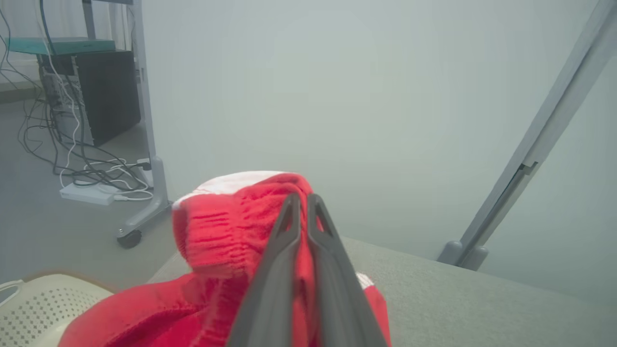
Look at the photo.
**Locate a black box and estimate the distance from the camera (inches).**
(106, 93), 49.3 in

